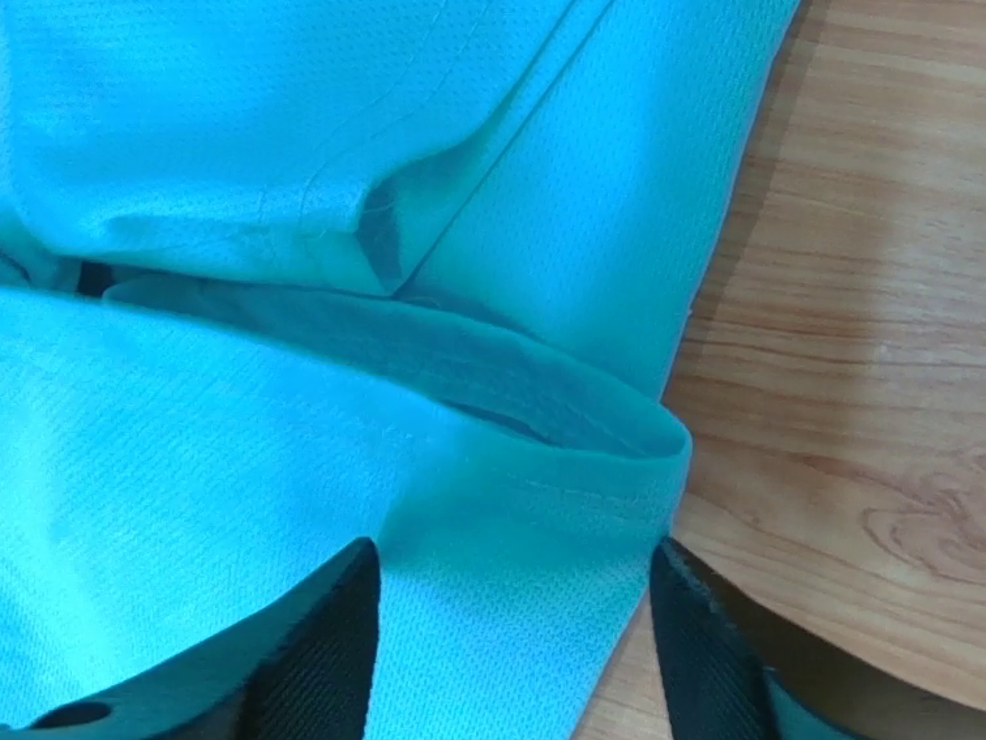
the cloth @ <391, 172> approach-axis distance ahead of gripper: 0.032 m
left or right from the fingertips to the cloth @ <391, 172>: left
